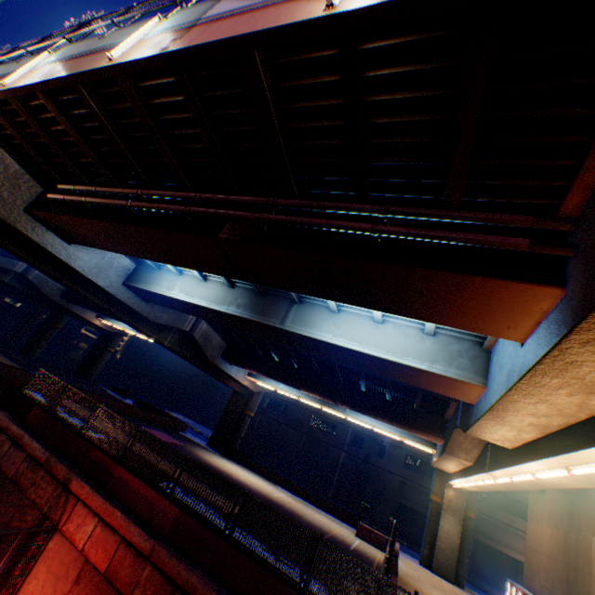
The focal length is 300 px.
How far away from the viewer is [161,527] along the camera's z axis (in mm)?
9203

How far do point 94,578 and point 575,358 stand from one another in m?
13.4

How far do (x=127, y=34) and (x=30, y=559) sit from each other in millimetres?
15521

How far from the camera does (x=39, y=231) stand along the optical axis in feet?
42.3

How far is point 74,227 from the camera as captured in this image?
1178 centimetres

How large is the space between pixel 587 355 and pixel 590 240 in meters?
1.72

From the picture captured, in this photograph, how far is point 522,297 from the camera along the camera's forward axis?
17.0 feet

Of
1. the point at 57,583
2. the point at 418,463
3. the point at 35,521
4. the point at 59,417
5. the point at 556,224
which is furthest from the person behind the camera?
the point at 418,463

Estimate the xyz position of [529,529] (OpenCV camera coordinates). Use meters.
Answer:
(15.83, 15.83, 20.30)

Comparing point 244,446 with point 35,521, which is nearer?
point 35,521

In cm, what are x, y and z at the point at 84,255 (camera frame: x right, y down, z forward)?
(-1051, -208, 1465)

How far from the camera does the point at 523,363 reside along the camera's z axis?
5.82 m

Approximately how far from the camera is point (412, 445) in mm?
36250

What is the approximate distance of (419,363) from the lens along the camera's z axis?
992cm

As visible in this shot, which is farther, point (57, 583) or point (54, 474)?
point (54, 474)

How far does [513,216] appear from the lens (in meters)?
5.18

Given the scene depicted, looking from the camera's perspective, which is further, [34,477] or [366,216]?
[34,477]

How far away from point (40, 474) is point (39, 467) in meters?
0.32

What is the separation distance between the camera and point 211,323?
23.4m

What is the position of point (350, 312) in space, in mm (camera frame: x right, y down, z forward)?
(2058, 601, 11656)

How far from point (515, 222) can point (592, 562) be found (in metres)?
18.2

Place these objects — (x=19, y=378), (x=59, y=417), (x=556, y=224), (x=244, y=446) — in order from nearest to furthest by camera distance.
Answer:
(x=556, y=224), (x=59, y=417), (x=19, y=378), (x=244, y=446)

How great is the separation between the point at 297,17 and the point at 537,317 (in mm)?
6437
